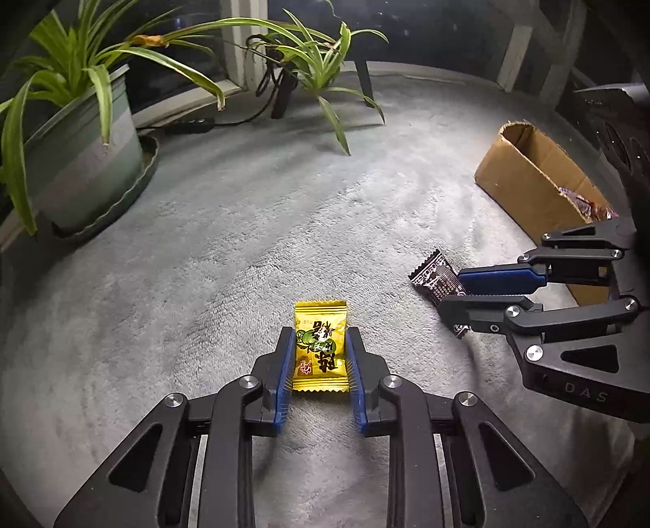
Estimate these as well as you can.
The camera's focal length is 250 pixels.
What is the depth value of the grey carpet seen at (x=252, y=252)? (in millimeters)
around 153 mm
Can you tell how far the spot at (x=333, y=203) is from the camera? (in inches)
around 7.0 in
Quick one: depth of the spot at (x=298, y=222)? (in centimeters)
around 16.6 cm
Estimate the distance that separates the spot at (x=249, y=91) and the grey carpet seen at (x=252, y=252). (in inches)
around 11.3 in
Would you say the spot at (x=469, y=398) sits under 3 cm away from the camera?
no
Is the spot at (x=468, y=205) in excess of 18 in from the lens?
no
